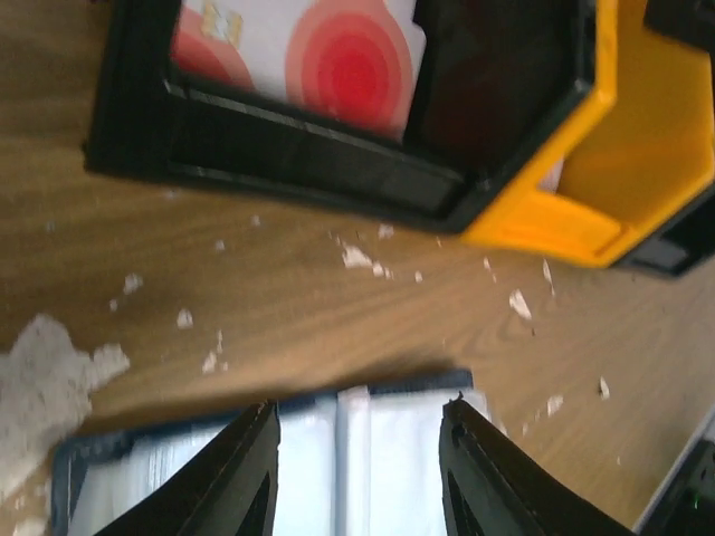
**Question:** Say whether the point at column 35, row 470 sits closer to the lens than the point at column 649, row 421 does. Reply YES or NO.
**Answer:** YES

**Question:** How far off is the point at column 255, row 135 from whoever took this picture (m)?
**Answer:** Around 0.103 m

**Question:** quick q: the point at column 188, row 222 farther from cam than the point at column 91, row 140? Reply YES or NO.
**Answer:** YES

